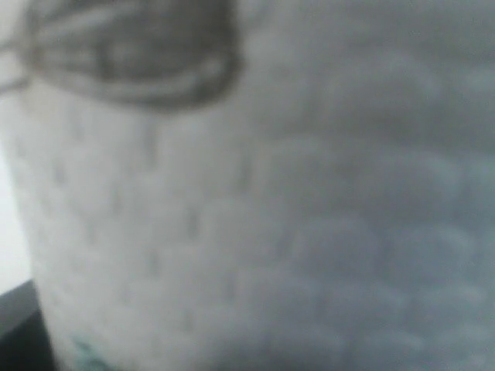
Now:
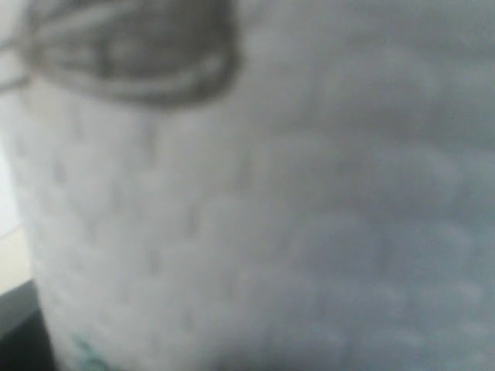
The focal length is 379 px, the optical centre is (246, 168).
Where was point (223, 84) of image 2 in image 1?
moved
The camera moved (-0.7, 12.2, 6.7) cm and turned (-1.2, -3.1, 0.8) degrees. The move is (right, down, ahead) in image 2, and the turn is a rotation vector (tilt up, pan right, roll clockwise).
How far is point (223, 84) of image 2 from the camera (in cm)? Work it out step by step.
Same point in image 1: it moved, so can't triangulate
Depth by eye ≈ 4.8 cm
